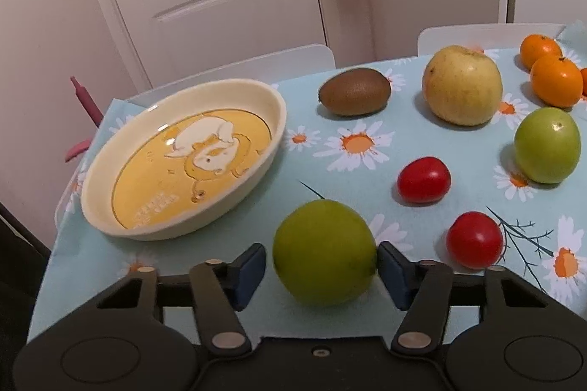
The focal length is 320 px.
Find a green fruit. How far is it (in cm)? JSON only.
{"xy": [324, 244], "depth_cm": 13.0}
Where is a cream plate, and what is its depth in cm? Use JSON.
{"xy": [188, 159], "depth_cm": 27.1}
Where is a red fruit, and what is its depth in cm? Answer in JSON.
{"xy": [474, 241], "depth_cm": 15.0}
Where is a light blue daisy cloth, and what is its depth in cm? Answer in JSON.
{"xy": [558, 233], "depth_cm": 16.3}
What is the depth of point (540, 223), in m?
0.17
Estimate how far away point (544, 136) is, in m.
0.17
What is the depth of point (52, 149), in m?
0.62
